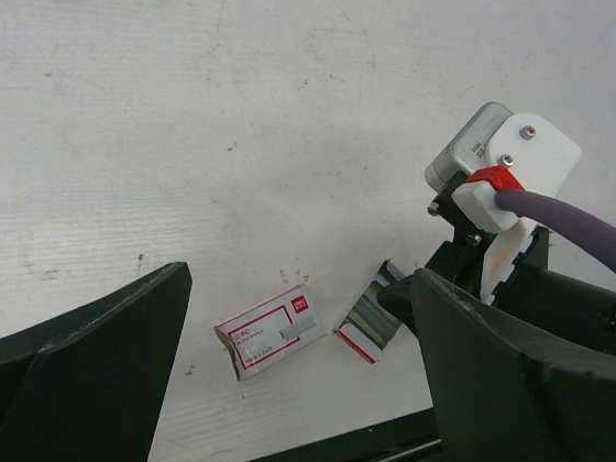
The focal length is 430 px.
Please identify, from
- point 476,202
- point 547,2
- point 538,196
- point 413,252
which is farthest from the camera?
point 547,2

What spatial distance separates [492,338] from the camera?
0.084 metres

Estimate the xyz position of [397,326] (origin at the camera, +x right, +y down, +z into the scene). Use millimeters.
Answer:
(68, 73, 330)

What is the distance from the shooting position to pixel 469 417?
93 millimetres

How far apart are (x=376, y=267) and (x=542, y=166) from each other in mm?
182

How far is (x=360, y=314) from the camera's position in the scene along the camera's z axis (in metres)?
0.321

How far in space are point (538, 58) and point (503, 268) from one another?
34.6 centimetres

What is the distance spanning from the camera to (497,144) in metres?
0.165

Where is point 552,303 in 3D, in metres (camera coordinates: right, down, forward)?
(0.110, 0.032, 0.191)

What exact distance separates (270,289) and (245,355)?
1.90 inches

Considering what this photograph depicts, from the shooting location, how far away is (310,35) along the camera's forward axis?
1.146ft

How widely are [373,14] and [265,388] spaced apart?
1.045 ft

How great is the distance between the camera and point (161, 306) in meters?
0.125

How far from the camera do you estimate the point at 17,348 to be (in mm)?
77

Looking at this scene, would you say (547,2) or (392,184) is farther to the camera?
(547,2)

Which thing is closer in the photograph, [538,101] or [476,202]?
[476,202]

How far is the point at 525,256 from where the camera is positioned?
0.207 metres

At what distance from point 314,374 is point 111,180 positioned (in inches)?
7.50

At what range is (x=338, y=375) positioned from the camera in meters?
0.313

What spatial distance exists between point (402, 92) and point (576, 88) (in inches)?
8.64

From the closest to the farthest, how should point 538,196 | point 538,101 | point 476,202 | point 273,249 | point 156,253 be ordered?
point 538,196 < point 476,202 < point 156,253 < point 273,249 < point 538,101

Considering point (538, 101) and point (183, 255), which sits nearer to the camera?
point (183, 255)

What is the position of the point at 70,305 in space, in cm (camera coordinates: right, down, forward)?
(-14.5, 4.5, 26.4)
